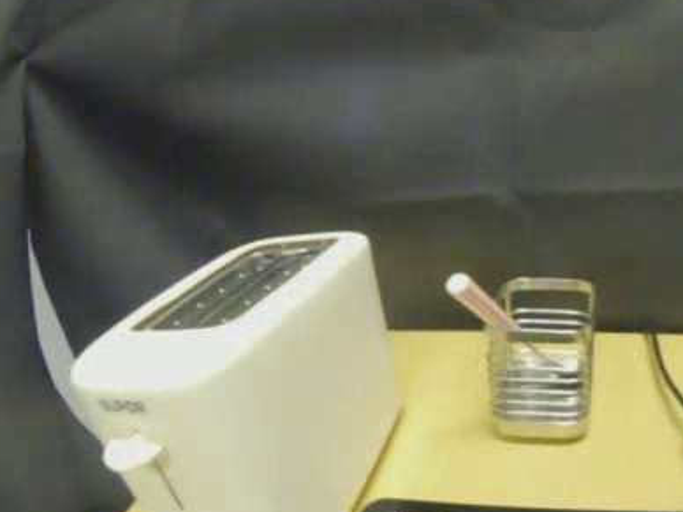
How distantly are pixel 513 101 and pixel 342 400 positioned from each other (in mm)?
338

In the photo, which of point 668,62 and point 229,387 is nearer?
point 229,387

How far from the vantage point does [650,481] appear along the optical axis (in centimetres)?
30.8

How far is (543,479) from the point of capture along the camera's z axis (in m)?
0.34

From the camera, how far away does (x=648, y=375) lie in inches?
17.21

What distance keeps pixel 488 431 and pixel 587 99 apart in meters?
0.35

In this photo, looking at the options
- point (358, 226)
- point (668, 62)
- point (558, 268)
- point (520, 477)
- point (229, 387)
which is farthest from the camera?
point (358, 226)

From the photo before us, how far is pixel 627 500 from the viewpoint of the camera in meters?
0.30

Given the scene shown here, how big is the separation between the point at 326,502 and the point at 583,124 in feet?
1.37

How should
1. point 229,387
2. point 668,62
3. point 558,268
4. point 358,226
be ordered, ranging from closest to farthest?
1. point 229,387
2. point 668,62
3. point 558,268
4. point 358,226

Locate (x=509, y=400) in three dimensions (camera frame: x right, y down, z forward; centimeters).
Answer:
(12.7, 12.5, 40.2)

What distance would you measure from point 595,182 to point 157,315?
0.40 m

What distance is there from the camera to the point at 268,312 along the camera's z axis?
31.1 centimetres

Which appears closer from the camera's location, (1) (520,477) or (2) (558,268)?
(1) (520,477)

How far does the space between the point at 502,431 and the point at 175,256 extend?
0.48 metres

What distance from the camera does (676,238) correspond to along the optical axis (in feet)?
1.55

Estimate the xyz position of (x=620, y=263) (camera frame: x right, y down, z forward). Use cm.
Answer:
(27.0, 0.1, 50.5)

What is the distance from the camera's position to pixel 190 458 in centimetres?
26.5

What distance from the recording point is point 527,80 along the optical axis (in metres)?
0.49

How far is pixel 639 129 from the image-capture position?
459 mm

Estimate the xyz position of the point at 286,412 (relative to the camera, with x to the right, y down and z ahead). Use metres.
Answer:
(-0.035, 0.096, 0.309)

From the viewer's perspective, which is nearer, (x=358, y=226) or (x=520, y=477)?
(x=520, y=477)

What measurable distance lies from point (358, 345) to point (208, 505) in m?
0.17
